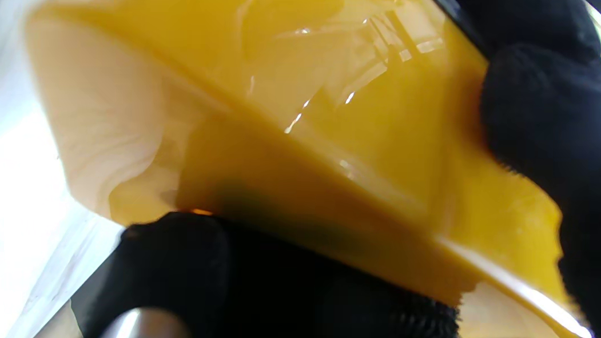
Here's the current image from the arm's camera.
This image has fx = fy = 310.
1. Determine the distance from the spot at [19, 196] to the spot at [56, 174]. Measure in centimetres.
3.1
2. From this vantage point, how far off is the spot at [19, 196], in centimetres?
26.5
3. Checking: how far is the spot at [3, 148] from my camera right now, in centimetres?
21.7
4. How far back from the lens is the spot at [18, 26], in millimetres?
167
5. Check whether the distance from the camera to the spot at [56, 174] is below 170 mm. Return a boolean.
False
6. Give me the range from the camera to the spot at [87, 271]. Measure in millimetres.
550
